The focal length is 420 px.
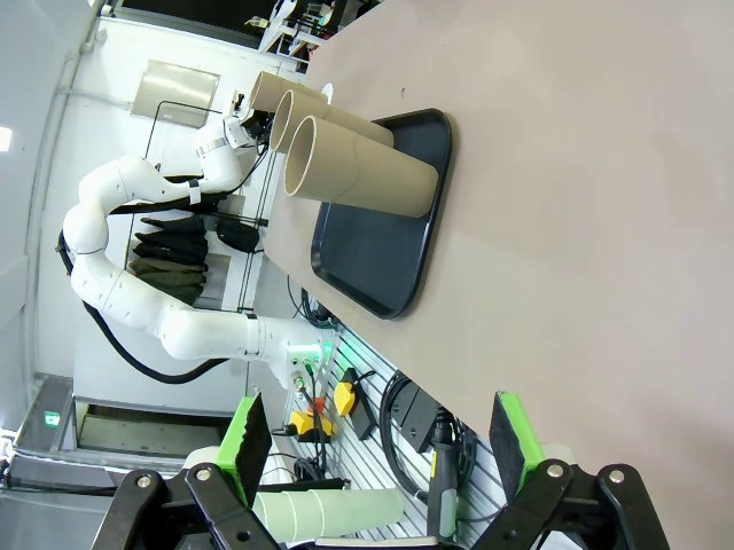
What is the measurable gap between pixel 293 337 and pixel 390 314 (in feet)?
1.743

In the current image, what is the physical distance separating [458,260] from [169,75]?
4294mm

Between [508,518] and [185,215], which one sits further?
[185,215]

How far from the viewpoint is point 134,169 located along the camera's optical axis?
865 millimetres

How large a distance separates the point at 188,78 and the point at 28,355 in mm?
3376

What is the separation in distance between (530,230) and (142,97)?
434.4 centimetres

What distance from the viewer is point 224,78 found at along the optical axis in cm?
373.3

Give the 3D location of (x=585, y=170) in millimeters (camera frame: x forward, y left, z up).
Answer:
(294, -174, 96)

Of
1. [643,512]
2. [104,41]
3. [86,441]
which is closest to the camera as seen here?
[643,512]

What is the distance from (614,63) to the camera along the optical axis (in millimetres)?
265

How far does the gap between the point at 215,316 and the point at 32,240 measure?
3.811 m

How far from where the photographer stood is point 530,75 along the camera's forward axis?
350 millimetres

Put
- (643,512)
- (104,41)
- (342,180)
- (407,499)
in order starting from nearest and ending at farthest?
(643,512) < (342,180) < (407,499) < (104,41)

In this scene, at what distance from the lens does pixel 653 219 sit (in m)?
0.240

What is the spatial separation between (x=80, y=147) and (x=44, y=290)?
155.1 cm

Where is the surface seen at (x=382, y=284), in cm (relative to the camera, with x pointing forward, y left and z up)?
(54.4, -1.8, 0.7)

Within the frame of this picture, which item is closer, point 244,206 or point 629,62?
point 629,62

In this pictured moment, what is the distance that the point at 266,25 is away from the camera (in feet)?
9.965

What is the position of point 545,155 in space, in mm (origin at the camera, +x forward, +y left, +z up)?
(331, -155, 119)

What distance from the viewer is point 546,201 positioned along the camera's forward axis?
32.8cm

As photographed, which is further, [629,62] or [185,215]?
[185,215]

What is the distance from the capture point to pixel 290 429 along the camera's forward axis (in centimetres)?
92.6

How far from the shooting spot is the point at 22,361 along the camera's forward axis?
3.168 metres
